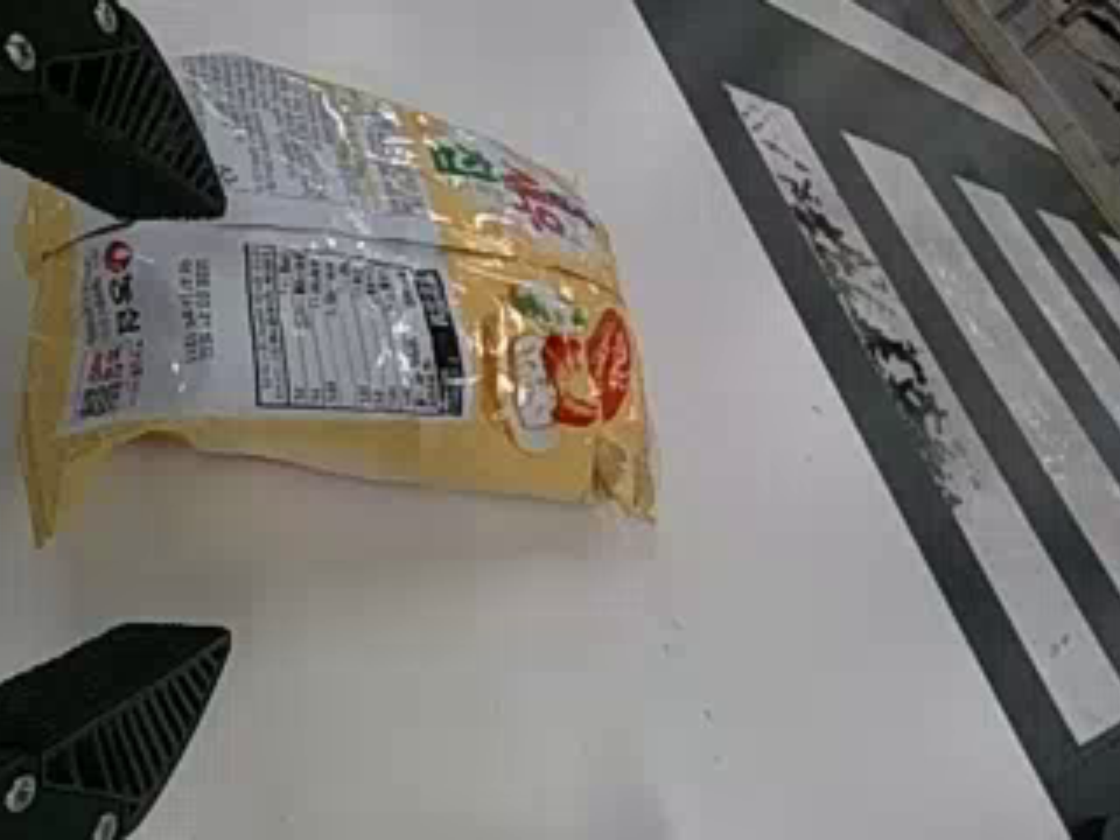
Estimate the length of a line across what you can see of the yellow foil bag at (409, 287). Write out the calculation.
Physical size: about 20.3 cm
Edge pixels: (37, 302), (614, 279)
Apparent size = sqrt((614 - 37)^2 + (302 - 279)^2) = 577 px
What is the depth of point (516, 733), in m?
0.257
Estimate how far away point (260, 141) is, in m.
0.249
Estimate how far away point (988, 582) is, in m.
1.945
